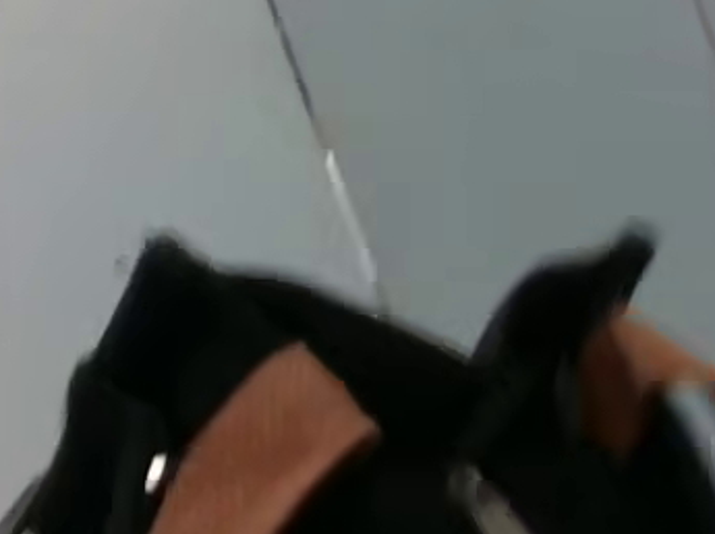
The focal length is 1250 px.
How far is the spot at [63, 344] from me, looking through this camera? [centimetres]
90.4 cm

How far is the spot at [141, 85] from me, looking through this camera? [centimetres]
98.5 cm

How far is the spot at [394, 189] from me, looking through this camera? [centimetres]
96.9 cm

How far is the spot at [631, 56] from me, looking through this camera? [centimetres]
74.6 cm

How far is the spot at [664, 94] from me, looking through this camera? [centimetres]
73.0 cm

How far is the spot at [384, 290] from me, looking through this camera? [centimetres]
100.6 cm

